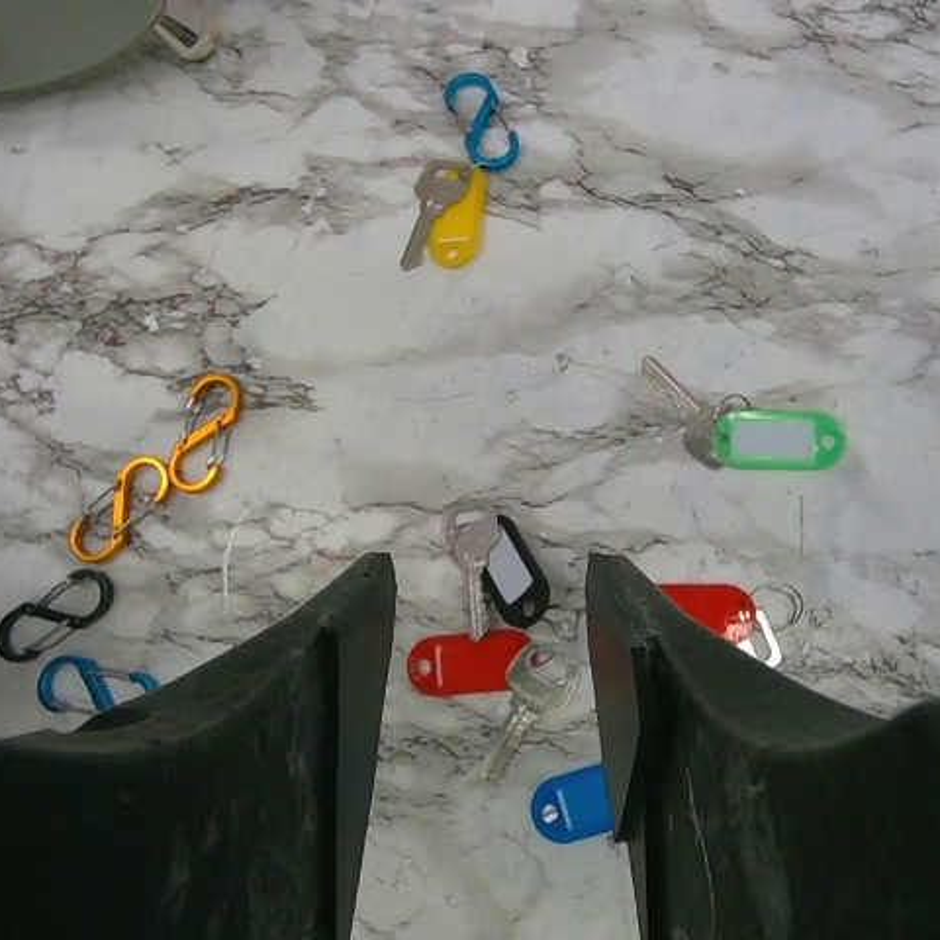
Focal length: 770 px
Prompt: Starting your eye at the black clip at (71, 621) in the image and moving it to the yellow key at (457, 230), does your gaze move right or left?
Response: right

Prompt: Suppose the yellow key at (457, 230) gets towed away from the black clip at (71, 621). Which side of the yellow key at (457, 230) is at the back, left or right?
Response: left

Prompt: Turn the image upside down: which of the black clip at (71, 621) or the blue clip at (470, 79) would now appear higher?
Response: the black clip

